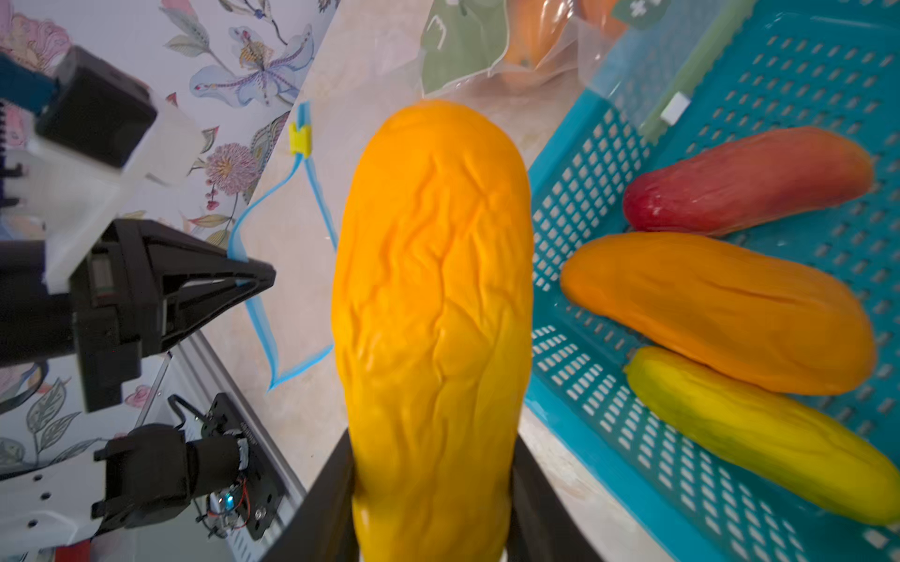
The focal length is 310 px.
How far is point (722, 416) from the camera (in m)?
0.176
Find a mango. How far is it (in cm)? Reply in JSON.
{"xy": [434, 291], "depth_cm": 6.2}
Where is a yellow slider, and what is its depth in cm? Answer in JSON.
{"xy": [301, 139], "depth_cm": 52.7}
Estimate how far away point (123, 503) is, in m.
0.308
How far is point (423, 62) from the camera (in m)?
0.303
